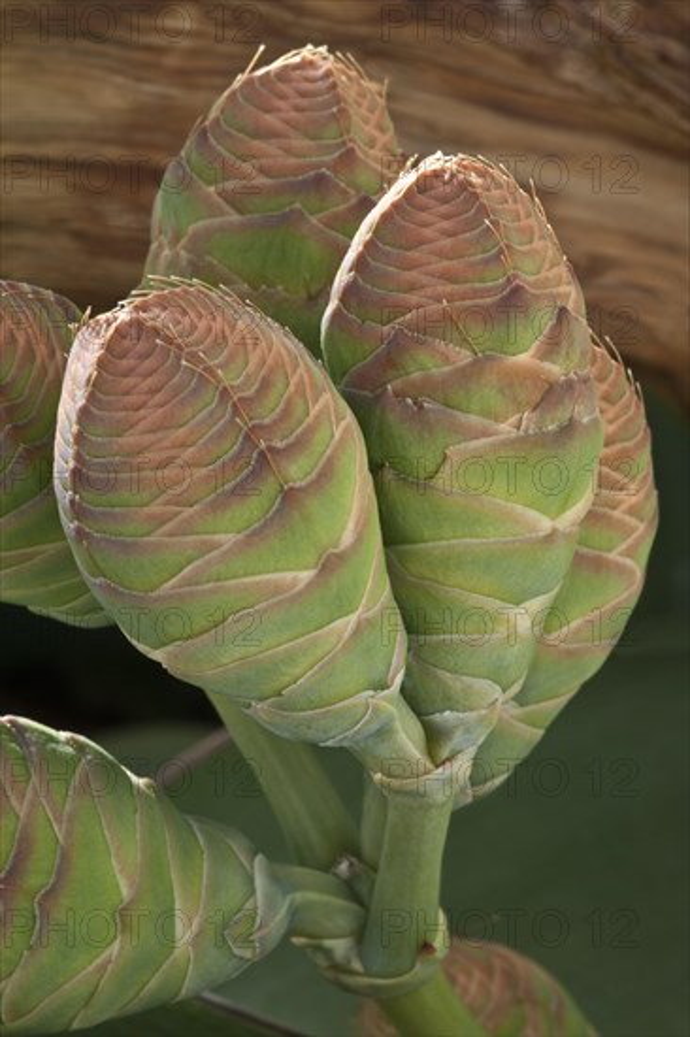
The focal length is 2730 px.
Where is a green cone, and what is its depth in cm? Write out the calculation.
Position in the image: (476, 444)
Edges: (447, 161), (504, 772)
Size in the image = √((504 - 447)² + (772 - 161)²) = 614 px
True size ≈ 6.0 cm
Depth = focal length · true size / size in the image = 2730 · 6.0 / 614 = 26.7 cm
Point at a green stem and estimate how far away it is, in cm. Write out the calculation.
Position in the image: (406, 883)
Edges: (389, 975), (423, 794)
Size in the image = √((423 - 389)² + (975 - 794)²) = 184 px
True size ≈ 2.0 cm
Depth = focal length · true size / size in the image = 2730 · 2.0 / 184 = 29.7 cm
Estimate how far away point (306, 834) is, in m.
0.313
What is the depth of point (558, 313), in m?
0.267
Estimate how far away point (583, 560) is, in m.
0.294
